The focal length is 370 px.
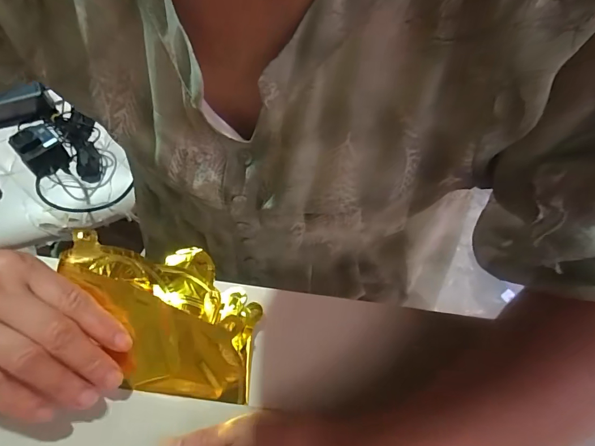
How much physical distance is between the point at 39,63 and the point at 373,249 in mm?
298

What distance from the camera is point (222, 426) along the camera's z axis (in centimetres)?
22.3

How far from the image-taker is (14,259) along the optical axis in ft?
0.674

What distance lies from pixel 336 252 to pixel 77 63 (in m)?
0.250

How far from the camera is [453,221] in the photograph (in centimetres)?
42.2

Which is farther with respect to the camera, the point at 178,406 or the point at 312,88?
the point at 178,406

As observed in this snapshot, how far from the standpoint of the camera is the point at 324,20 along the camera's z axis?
0.190m

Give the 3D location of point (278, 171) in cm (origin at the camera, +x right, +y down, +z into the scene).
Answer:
(-1.4, -3.7, 26.4)

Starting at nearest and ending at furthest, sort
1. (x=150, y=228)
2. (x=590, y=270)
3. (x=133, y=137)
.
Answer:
1. (x=590, y=270)
2. (x=133, y=137)
3. (x=150, y=228)

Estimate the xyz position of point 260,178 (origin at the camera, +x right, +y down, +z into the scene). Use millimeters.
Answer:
(-28, -34, 274)

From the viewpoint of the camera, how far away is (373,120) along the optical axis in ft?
0.722

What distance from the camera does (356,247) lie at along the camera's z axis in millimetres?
342

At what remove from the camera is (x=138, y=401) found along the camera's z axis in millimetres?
238

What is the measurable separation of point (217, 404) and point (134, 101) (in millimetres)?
219

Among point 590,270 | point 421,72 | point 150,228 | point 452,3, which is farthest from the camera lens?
point 150,228

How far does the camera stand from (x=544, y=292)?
244 mm

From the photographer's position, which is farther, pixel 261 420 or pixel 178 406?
pixel 178 406

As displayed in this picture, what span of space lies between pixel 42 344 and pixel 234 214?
163mm

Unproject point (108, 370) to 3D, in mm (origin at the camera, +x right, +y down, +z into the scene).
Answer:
(-119, 93, 223)

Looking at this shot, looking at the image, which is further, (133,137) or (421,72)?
(133,137)

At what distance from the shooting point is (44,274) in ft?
0.693

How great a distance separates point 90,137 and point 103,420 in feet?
2.192

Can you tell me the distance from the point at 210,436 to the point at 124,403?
0.208 ft
